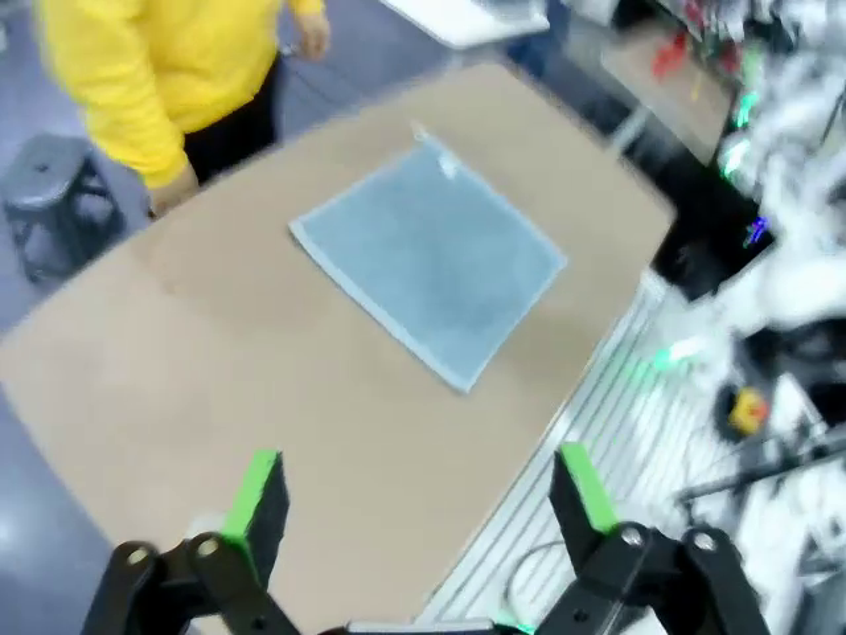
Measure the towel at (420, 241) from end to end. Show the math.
True span ≈ 32.8 cm
Edge pixels: (356, 184), (514, 326)
Apparent span = √((514 − 356)² + (326 − 184)²) = 212 px
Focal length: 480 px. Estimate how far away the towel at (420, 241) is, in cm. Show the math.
Depth = focal length × true span / apparent span = 480 × 32.8 / 212 = 74.3 cm
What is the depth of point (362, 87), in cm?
200.2
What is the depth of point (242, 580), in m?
0.08
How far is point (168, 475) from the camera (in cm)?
47.2
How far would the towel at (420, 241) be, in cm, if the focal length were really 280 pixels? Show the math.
Depth = focal length × true span / apparent span = 280 × 32.8 / 212 = 43.3 cm
